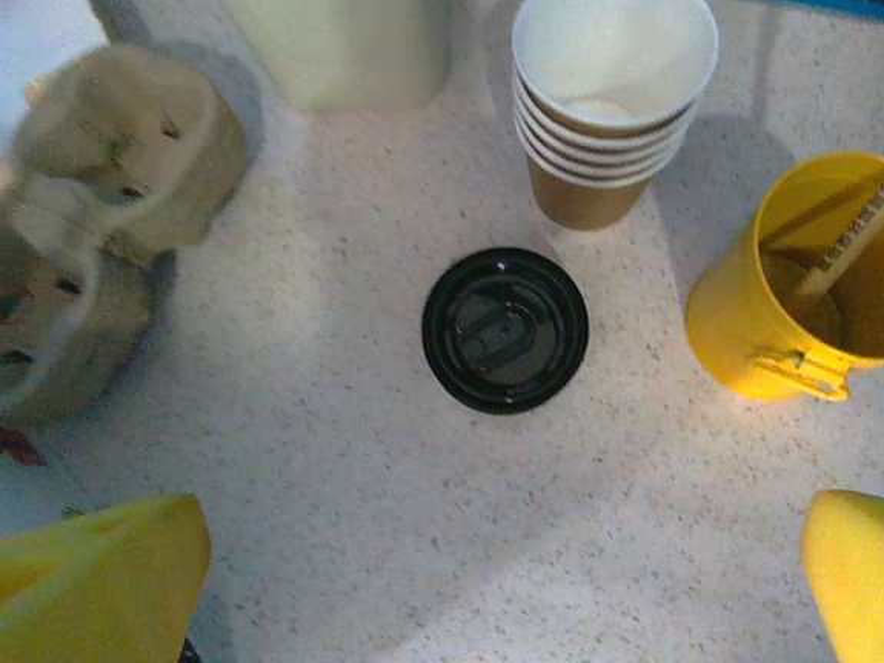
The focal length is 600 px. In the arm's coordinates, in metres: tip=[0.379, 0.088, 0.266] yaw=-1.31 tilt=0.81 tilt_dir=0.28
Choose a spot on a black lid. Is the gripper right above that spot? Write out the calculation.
Black lid: at (503, 316)
Going straight down, the gripper lands at: (512, 523)
Error right in the picture ~ -0.003 m
Error up in the picture ~ 0.110 m
Picture right, in the arm's axes = (cos(yaw), sin(yaw)) = (cos(-1.31), sin(-1.31)) = (0.258, -0.966)
Picture up, in the arm's axes = (-sin(yaw), cos(yaw)) = (0.966, 0.258)
Move = error right * picture right + error up * picture up = -0.003 * (0.258, -0.966) + 0.110 * (0.966, 0.258) = (0.105, 0.031) m
New position = tip + move = (0.379, 0.088) + (0.105, 0.031) = (0.484, 0.119) m
Length of the move = sqrt(0.105**2 + 0.031**2) = 0.109 m
Lined up (within 0.02 m)? 0.109 >= 0.02, so no
